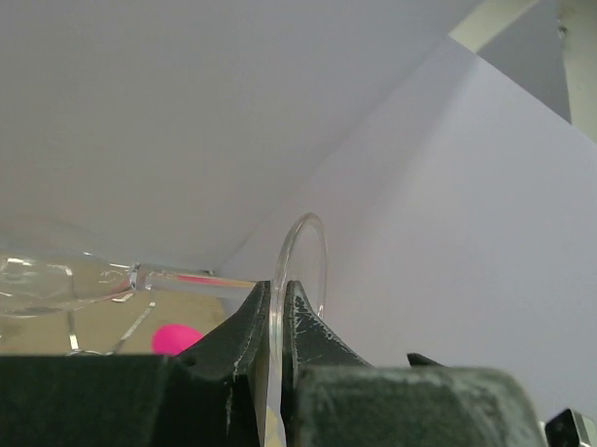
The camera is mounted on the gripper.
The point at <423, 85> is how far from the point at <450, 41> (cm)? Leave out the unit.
11.9
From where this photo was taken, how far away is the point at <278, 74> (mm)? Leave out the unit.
767
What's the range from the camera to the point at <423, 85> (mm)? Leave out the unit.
921
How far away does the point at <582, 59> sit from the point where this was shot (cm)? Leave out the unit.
187.3
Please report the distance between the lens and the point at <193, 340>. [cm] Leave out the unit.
43.8
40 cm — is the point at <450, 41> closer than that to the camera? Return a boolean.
False
